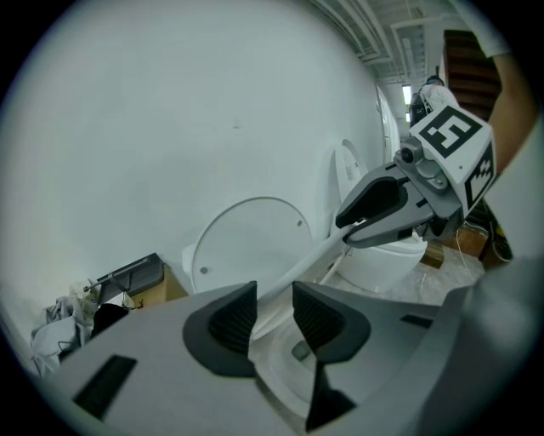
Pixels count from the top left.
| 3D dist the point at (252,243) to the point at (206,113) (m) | 0.458 |
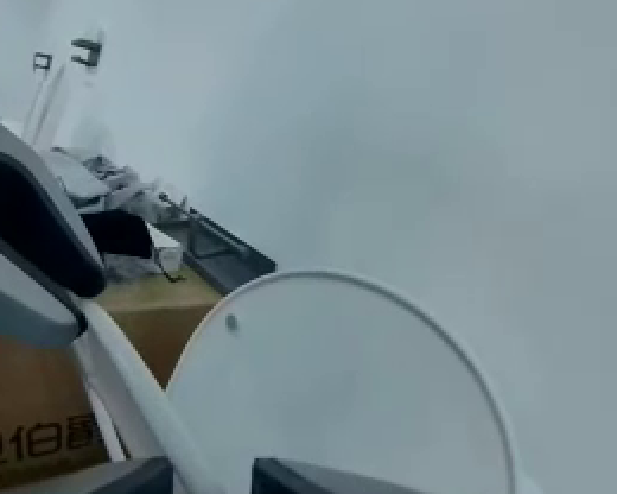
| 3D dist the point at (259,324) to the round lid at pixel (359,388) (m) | 0.110 |
